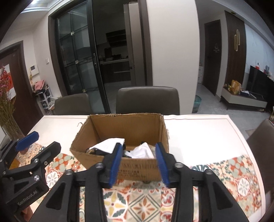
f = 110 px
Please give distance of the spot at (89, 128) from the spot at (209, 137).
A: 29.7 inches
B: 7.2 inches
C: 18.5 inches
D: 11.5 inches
C
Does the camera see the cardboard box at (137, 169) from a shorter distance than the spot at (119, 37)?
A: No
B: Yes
B
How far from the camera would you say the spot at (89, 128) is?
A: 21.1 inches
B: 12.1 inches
B
